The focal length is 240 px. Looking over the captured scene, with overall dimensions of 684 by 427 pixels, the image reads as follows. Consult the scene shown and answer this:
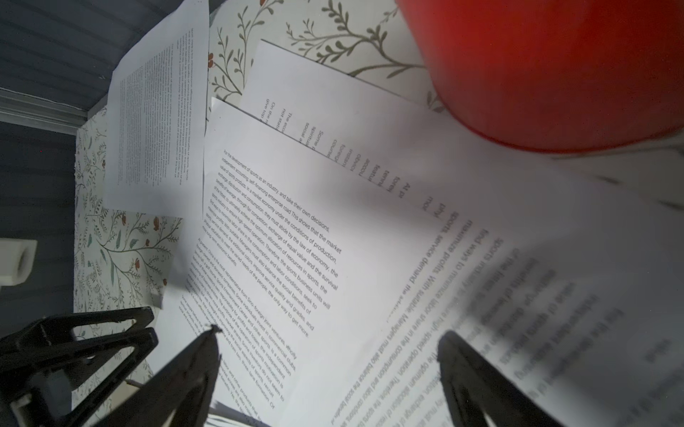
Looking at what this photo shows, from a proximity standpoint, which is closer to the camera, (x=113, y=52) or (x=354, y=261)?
(x=354, y=261)

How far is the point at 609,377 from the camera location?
0.08 m

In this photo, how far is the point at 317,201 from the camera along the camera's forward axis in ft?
0.49

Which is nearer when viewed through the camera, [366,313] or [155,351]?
[366,313]

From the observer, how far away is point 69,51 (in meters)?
0.34

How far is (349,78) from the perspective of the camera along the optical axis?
0.14 m

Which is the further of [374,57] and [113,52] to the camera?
[113,52]

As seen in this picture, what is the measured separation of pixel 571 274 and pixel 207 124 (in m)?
0.26

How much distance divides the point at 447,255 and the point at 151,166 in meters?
0.33

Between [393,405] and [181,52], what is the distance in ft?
1.11

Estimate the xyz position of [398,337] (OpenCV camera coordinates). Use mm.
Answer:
(35, 61, 121)

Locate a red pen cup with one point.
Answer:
[555, 73]

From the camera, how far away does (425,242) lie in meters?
0.11

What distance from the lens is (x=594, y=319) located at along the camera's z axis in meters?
0.08

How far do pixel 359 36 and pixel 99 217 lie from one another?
498 millimetres

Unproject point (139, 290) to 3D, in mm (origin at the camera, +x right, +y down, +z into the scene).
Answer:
(-241, 98, 304)

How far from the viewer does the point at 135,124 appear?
318 mm

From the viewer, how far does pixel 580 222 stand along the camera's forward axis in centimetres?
8.5
